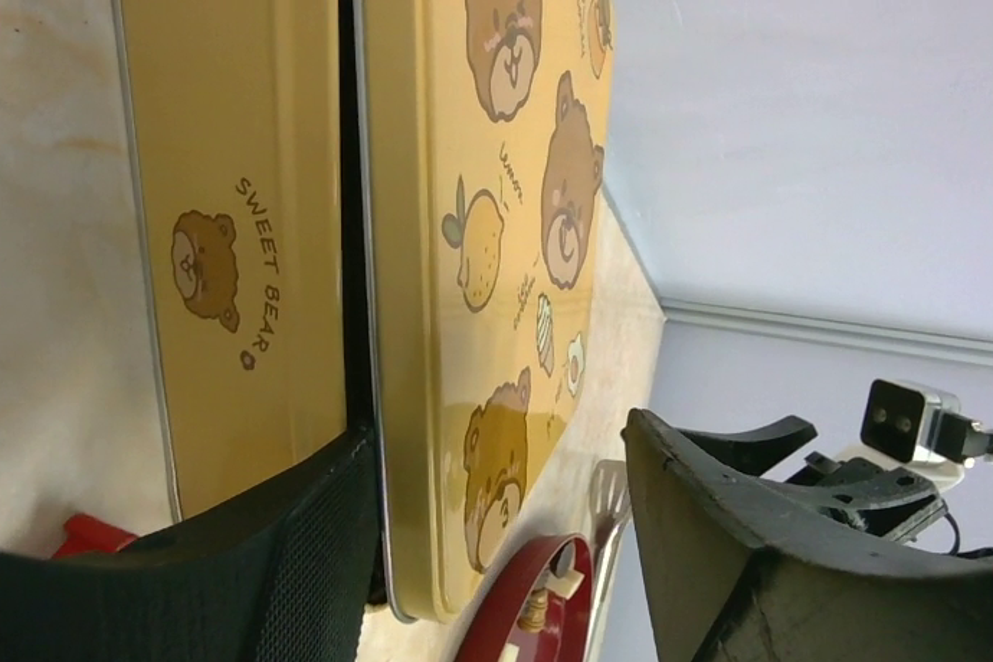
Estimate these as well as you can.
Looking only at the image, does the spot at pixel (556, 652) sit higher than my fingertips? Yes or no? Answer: No.
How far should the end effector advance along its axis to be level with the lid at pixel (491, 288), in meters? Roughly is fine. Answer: In the gripper's forward direction, the gap from the tips to the lid at pixel (491, 288) measures 0.03 m.
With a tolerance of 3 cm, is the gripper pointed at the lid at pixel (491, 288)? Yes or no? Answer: yes
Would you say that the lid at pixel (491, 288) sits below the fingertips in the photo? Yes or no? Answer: No.
